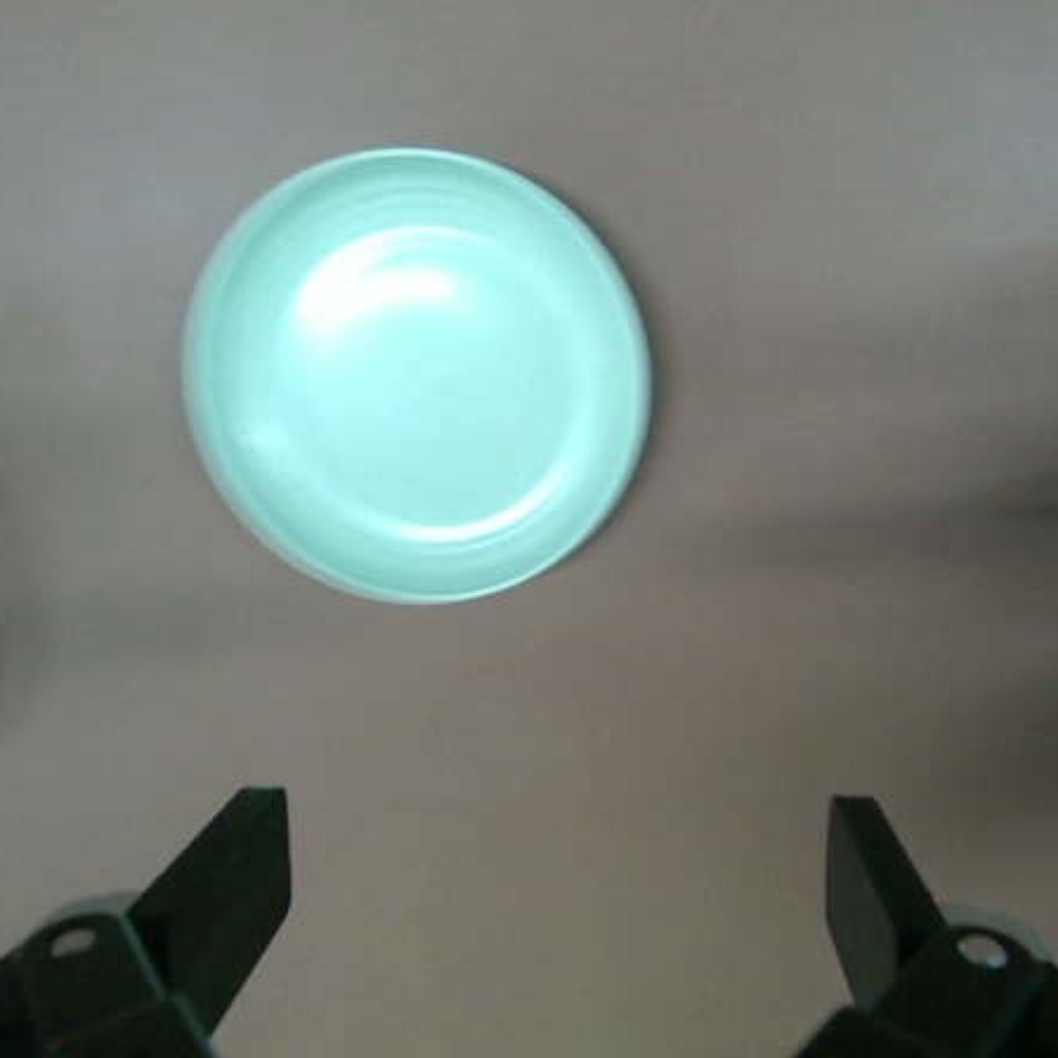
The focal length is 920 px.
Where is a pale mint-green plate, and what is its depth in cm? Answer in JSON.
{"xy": [416, 367], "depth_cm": 41.9}
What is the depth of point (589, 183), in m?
0.404
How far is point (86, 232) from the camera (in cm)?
41.1
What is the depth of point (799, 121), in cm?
39.7
